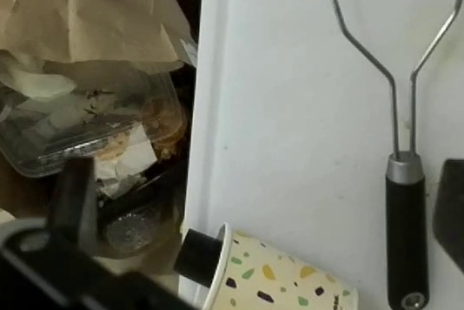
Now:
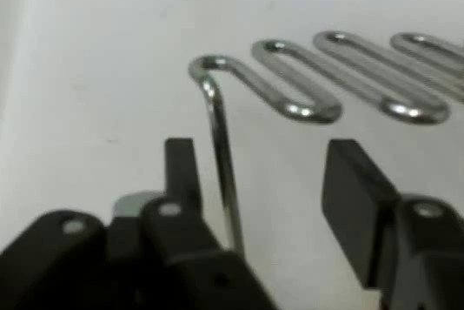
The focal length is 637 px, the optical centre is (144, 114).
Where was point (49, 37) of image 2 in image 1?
out of view
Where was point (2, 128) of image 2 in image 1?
out of view
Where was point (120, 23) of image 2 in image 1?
out of view
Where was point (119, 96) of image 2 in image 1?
out of view
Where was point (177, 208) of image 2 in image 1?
on the gripper
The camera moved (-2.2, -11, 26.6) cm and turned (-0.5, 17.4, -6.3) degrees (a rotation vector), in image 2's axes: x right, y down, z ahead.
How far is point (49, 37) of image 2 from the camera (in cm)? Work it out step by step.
Match in image 1: out of view, so can't triangulate
Depth by eye ≈ 19.0 cm
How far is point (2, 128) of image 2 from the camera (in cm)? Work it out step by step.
Match in image 1: out of view, so can't triangulate
Depth by eye ≈ 19.9 cm
